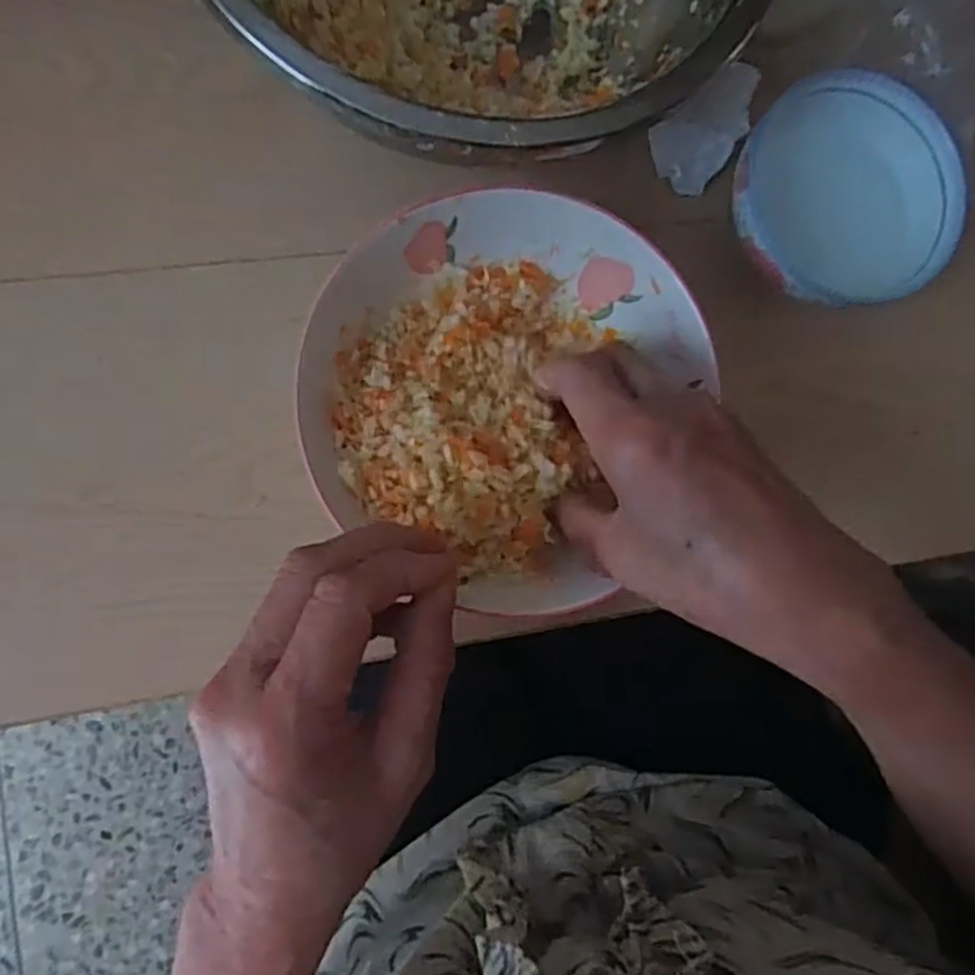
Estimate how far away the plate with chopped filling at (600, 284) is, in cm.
33.5
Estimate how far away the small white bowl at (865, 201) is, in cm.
38.1
